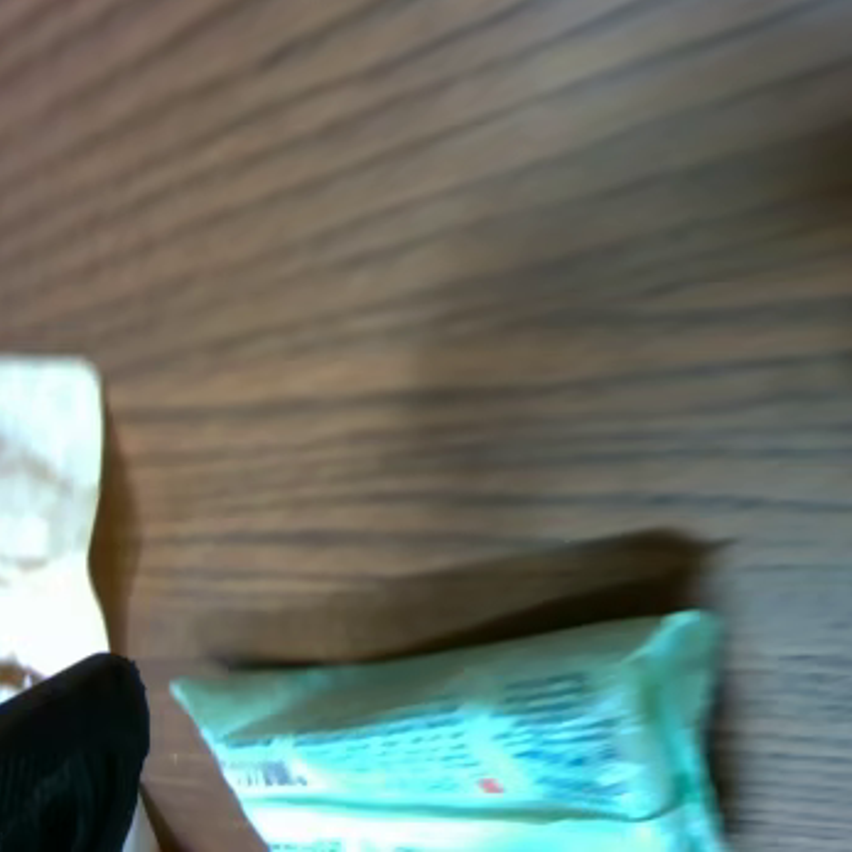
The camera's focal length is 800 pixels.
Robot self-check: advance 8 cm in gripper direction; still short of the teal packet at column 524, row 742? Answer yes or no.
no
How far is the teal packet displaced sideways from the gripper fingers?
0.2 cm left
